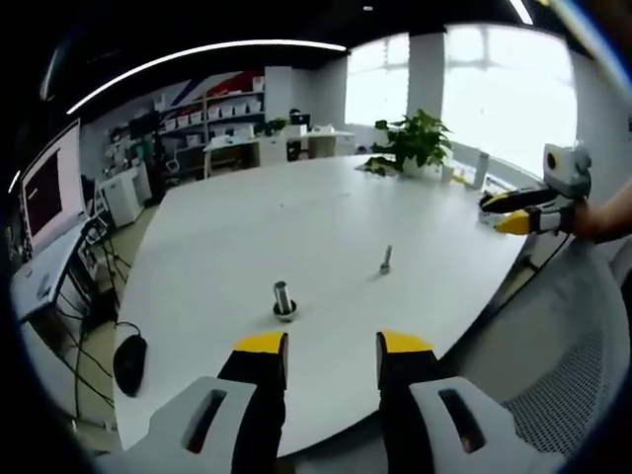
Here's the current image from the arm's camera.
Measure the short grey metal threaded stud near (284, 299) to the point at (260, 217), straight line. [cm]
That's roughly 36 cm.
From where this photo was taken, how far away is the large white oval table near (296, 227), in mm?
I'd say 535 mm.
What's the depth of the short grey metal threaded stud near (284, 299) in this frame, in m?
0.28 m from the camera.
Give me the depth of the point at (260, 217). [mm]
About 580 mm.
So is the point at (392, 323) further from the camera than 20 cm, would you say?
yes
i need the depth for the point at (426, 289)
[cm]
Somewhere near 35 cm.
